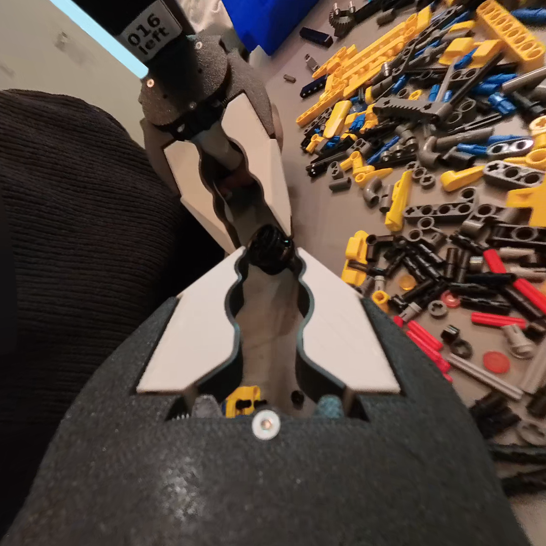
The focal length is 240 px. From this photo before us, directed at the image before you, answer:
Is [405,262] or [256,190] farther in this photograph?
[256,190]

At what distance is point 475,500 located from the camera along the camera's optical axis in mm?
45

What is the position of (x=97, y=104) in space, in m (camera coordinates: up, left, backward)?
(2.157, 2.235, -3.067)

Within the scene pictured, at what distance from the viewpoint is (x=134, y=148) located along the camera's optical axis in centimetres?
27.7

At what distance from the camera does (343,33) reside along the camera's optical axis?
0.266m

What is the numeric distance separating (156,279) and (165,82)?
0.156m

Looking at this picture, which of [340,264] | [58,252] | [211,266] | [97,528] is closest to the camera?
[97,528]

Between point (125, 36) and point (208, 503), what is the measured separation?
0.231 meters

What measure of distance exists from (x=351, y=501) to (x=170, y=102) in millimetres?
225

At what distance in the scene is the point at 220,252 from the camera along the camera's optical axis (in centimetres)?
31.3

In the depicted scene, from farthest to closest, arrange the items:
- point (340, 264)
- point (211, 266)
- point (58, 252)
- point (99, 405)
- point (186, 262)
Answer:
point (211, 266)
point (186, 262)
point (58, 252)
point (340, 264)
point (99, 405)

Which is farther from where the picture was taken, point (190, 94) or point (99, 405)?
point (190, 94)

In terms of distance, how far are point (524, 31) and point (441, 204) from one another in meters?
0.105

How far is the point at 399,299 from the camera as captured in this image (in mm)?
123

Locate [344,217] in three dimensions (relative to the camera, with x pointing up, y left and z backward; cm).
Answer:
(4.1, -5.2, -17.5)

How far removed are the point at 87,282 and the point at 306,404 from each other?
0.186 m

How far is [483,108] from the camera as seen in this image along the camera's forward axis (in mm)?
132

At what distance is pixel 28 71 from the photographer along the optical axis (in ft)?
9.037

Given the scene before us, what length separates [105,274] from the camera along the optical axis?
19.7cm

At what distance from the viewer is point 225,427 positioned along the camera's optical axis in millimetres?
51

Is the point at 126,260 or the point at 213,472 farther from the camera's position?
the point at 126,260

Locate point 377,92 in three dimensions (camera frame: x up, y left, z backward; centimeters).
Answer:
(14.4, -8.4, -19.2)

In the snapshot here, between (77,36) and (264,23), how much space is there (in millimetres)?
3954
